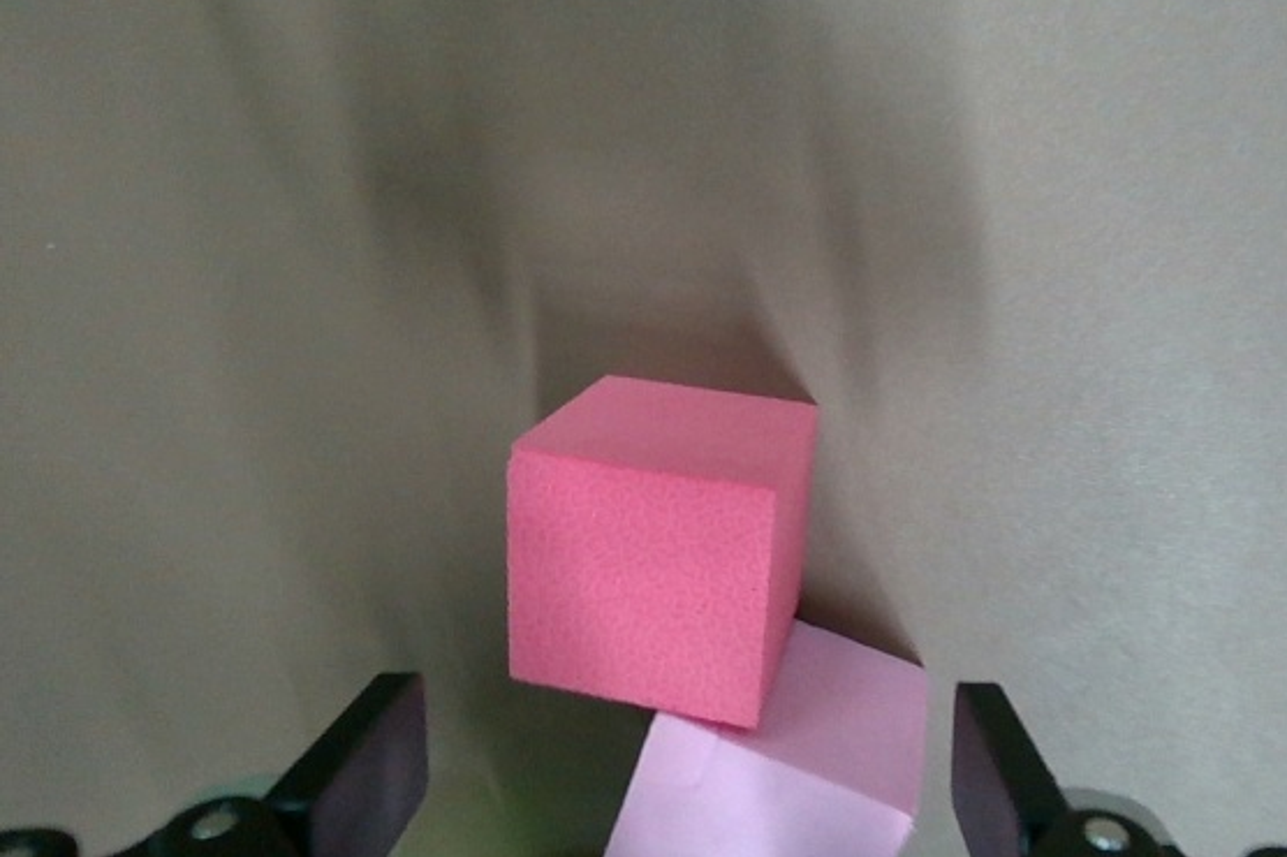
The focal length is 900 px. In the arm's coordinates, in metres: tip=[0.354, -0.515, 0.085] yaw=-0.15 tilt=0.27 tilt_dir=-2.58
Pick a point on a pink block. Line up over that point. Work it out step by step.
Pink block: pixel (774, 821)
Spot straight below the gripper: (733, 629)
Offset right in the picture: about 0.009 m
Offset up in the picture: about -0.049 m
Picture right, in the arm's axes = (cos(yaw), sin(yaw)) = (cos(-0.15), sin(-0.15)) = (0.989, -0.149)
Picture up, in the arm's axes = (-sin(yaw), cos(yaw)) = (0.149, 0.989)
Move = offset right * picture right + offset up * picture up = 0.009 * (0.989, -0.149) + (-0.049) * (0.149, 0.989) = (0.002, -0.050) m
Target = tip + move = (0.354, -0.515) + (0.002, -0.050) = (0.356, -0.565) m
Length of the move = sqrt(0.002^2 + (-0.050)^2) = 0.050 m
Lined up already (within 0.02 m)? 0.050 >= 0.02, so no
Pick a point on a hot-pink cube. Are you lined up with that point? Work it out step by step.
Hot-pink cube: pixel (660, 543)
Spot straight below the gripper: (733, 629)
Offset right in the picture: about -0.015 m
Offset up in the picture: about 0.020 m
Picture right, in the arm's axes = (cos(yaw), sin(yaw)) = (cos(-0.15), sin(-0.15)) = (0.989, -0.149)
Picture up, in the arm's axes = (-sin(yaw), cos(yaw)) = (0.149, 0.989)
Move = offset right * picture right + offset up * picture up = -0.015 * (0.989, -0.149) + 0.020 * (0.149, 0.989) = (-0.012, 0.022) m
Target = tip + move = (0.354, -0.515) + (-0.012, 0.022) = (0.342, -0.493) m
Length of the move = sqrt((-0.012)^2 + 0.022^2) = 0.025 m
Lined up (within 0.02 m)? 0.025 >= 0.02, so no
